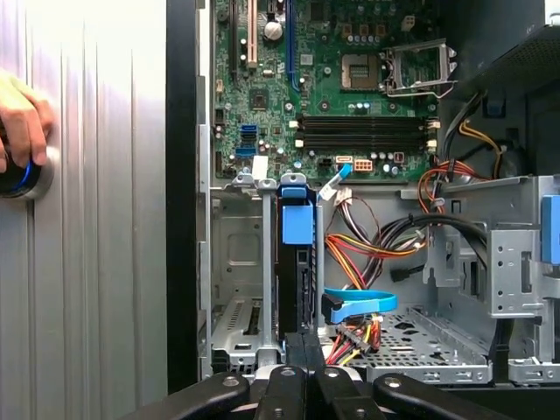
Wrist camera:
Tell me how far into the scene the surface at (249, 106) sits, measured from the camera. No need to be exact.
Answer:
0.38m
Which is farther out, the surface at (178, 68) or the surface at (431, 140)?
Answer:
The surface at (431, 140)
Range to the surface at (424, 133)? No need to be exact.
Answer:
0.37m
